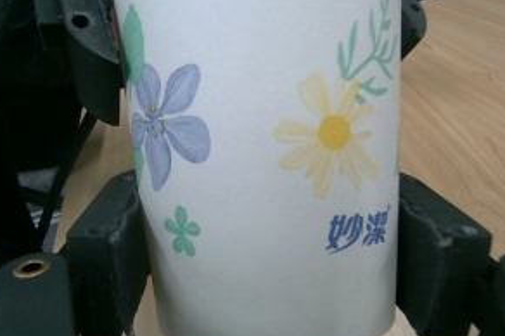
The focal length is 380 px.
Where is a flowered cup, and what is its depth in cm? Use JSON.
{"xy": [262, 47], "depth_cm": 5.9}
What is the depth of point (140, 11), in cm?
6.5
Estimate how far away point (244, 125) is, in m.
0.062
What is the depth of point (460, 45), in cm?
39.7
